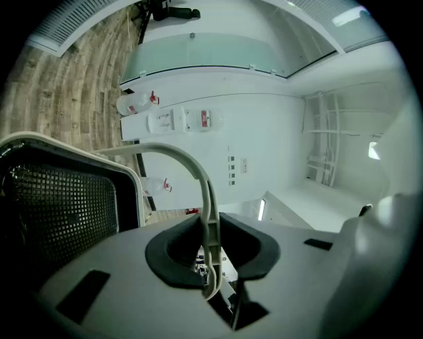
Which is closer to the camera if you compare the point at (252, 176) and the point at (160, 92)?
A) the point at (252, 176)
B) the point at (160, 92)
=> B)
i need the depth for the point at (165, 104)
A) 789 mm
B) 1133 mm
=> B)
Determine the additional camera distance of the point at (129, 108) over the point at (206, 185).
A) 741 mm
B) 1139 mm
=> A)
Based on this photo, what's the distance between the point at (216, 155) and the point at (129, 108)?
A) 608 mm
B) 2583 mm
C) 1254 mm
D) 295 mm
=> C)
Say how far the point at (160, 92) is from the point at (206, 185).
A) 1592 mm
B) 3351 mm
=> A)
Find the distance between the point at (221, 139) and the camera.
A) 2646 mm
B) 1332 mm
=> B)
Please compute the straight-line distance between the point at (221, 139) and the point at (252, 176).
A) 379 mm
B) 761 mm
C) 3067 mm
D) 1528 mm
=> B)
